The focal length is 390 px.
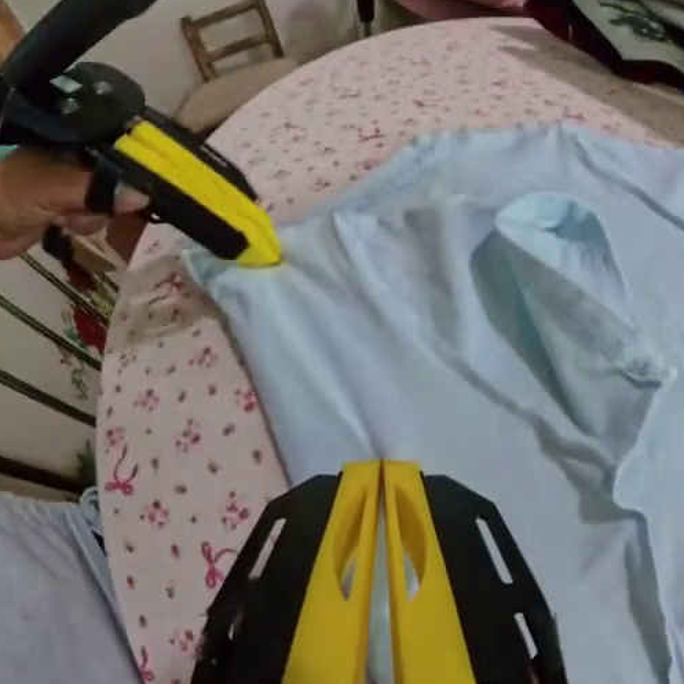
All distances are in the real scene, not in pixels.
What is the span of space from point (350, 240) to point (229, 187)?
0.261ft

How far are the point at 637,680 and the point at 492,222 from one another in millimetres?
253

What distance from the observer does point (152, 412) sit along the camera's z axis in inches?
8.25

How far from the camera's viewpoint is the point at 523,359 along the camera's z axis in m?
0.174

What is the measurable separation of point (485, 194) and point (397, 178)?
0.203 ft

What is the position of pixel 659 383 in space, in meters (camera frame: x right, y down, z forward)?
(0.151, 0.008, 0.148)

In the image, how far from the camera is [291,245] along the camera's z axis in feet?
0.828

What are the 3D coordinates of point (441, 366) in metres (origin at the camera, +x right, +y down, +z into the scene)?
(0.047, 0.011, 0.183)

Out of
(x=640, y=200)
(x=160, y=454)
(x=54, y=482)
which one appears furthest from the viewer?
(x=54, y=482)

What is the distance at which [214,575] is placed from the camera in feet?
0.494

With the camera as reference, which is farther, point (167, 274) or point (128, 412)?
point (167, 274)

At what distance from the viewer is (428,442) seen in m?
0.163

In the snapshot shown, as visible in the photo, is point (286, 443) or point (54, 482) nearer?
point (286, 443)

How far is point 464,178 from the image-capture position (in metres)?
0.261

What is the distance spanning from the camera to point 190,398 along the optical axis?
20.7 cm

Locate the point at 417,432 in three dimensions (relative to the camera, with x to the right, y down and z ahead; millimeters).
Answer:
(34, 39, 167)

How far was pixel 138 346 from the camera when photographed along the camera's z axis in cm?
24.2

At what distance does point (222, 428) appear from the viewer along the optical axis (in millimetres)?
192

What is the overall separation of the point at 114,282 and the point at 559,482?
87.6cm

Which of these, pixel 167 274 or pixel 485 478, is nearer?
pixel 485 478

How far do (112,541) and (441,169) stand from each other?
1.041 ft

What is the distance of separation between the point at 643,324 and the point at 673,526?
0.352ft

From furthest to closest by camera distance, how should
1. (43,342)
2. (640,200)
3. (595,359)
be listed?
1. (43,342)
2. (640,200)
3. (595,359)
